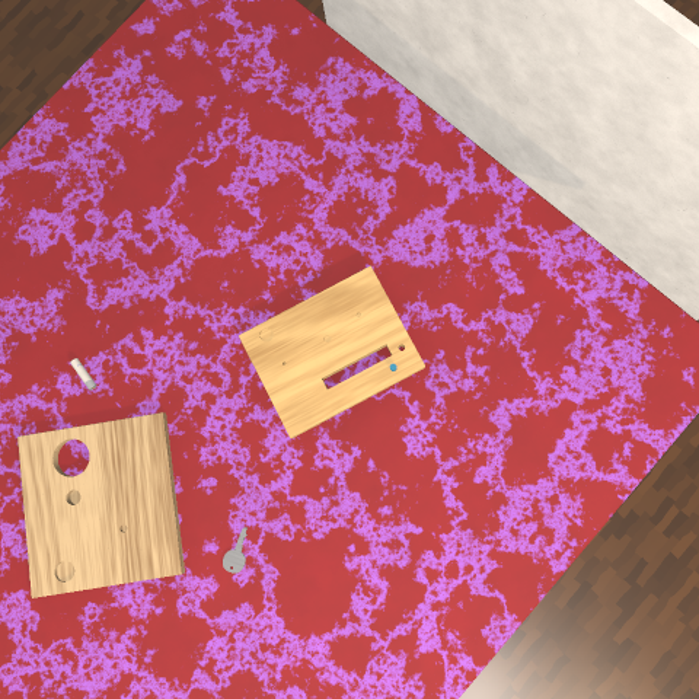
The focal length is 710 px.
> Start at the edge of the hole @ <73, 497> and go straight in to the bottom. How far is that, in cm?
1.1
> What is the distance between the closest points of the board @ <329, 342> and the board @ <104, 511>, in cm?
12.8
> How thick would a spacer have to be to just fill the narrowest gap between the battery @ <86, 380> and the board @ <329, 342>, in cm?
19.3
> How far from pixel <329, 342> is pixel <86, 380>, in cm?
31.2
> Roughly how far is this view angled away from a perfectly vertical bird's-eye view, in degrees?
9
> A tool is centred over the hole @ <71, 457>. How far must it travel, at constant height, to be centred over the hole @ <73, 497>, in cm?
4.9
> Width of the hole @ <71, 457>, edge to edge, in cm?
4.7
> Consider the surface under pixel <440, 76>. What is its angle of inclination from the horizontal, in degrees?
90
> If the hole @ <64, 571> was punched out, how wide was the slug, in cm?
2.5
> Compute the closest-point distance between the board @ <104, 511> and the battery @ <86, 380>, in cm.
4.4
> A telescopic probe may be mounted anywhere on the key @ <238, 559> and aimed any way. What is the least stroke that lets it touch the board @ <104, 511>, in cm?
4.8
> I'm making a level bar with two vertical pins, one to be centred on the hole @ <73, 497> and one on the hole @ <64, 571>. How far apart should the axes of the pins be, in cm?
8.8
